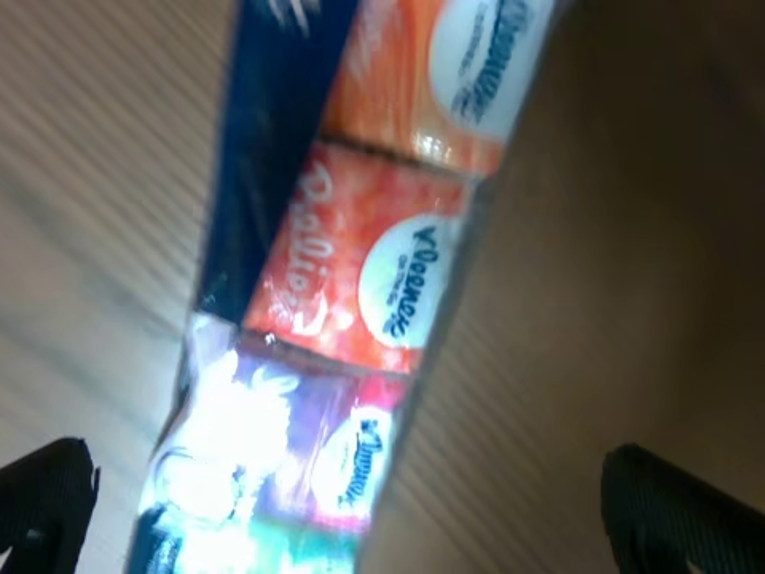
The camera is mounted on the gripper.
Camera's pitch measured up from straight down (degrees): 16
